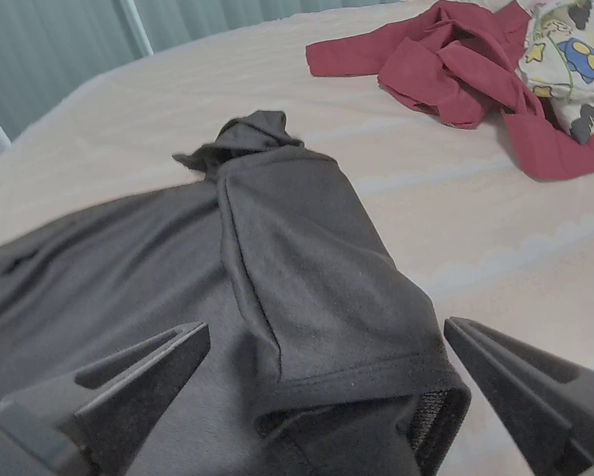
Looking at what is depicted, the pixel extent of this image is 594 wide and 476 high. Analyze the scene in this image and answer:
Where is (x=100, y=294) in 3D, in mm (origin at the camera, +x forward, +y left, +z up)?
(157, 134, -42)

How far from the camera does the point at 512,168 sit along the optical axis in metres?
0.153

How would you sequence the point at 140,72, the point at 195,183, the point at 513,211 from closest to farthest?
the point at 513,211 < the point at 195,183 < the point at 140,72

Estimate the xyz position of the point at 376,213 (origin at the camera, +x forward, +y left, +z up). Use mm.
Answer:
(157, -50, 14)

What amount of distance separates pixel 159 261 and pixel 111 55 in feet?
5.525

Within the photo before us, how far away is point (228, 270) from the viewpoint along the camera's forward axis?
0.129 meters

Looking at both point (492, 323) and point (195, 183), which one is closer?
point (492, 323)

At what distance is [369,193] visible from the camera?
168 millimetres

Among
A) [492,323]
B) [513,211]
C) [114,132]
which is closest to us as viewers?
[492,323]

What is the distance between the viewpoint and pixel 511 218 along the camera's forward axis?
0.132 metres

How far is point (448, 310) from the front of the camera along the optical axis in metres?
0.115

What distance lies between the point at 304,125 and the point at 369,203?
4.67 inches

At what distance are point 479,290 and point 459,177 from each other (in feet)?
0.283

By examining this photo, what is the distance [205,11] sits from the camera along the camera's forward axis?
0.983 meters

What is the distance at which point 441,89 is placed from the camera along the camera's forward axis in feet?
0.619

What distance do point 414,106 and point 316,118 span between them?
0.327 feet

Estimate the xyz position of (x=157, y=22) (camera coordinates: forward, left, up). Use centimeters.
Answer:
(99.1, 76.8, 108.4)

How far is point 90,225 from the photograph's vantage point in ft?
0.652

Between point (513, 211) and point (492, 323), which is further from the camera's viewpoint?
point (513, 211)

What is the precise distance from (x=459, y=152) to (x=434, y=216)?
7.4cm

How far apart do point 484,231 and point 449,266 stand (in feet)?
0.115

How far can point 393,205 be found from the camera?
15.9 centimetres

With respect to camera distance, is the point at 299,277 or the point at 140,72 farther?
the point at 140,72
